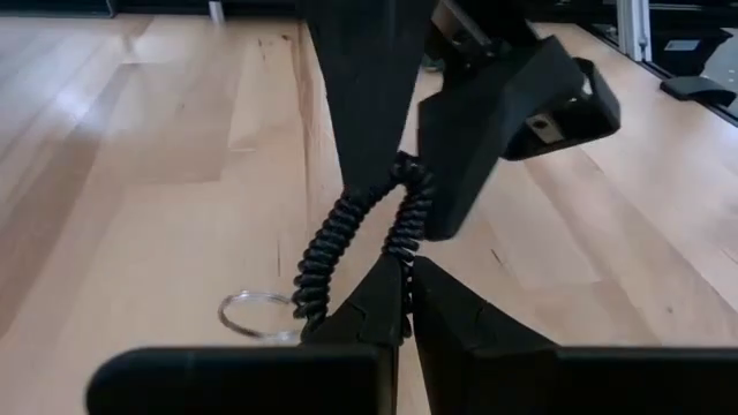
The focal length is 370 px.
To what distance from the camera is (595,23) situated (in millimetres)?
443

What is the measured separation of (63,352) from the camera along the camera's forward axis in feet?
0.434

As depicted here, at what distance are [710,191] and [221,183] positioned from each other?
29.1 centimetres

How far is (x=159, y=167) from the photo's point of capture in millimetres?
207

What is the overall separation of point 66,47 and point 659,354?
41.4 cm

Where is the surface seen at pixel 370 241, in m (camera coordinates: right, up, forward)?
(-0.001, -0.015, 0.180)

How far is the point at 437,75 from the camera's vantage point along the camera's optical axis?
313 millimetres

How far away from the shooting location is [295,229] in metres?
0.181

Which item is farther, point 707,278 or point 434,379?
point 707,278

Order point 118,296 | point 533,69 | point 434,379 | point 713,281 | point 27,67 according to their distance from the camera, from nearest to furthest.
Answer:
point 434,379
point 533,69
point 118,296
point 713,281
point 27,67

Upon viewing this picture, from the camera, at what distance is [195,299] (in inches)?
5.95

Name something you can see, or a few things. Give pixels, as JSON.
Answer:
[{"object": "small metal ring", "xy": [249, 316]}]

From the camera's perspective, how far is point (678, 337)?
0.505 feet

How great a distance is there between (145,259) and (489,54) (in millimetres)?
166

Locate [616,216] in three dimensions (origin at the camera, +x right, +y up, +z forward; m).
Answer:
(0.135, -0.003, 0.205)

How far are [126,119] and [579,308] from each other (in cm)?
27.8

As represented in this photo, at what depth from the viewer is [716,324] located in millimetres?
160

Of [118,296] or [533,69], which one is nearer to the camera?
[533,69]
